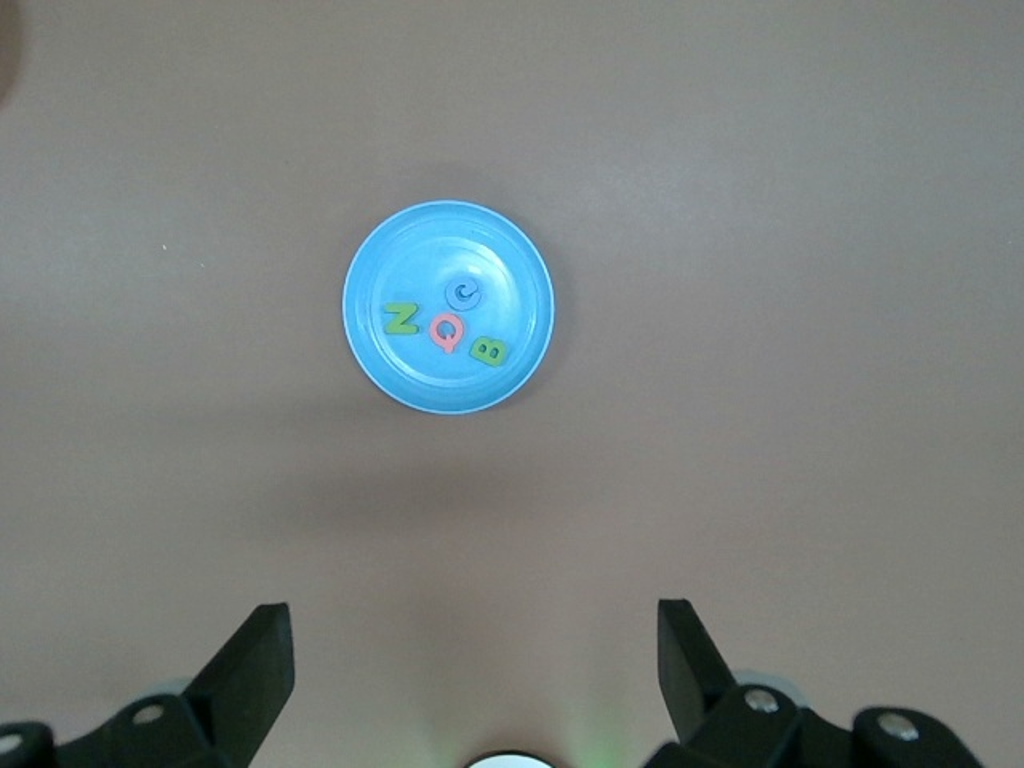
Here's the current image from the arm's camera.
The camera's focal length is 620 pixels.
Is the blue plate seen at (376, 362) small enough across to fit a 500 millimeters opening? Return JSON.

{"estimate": true}

